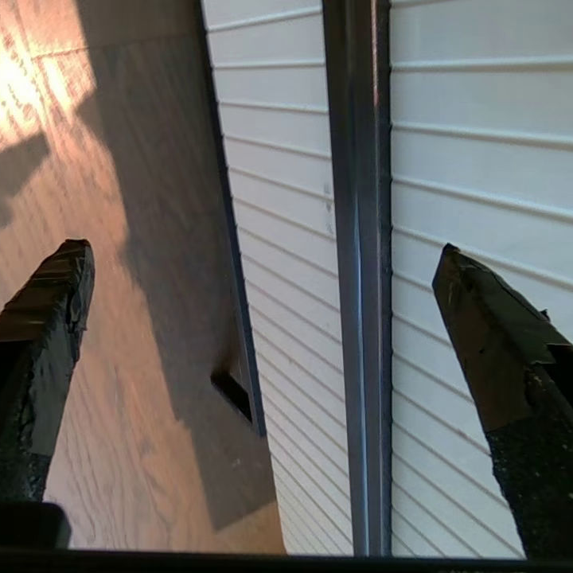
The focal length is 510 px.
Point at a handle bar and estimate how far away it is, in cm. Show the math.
Location: (360, 278)
Edges: (339, 278), (391, 276)
Apparent size = sqrt((391 - 339)^2 + (278 - 276)^2) = 52 px
Physical size: about 2.2 cm
Depth = focal length * physical size / apparent size = 510 * 2.2 / 52 = 21.6 cm
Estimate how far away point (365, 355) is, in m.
0.24
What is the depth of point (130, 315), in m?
0.48
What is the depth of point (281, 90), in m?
0.25
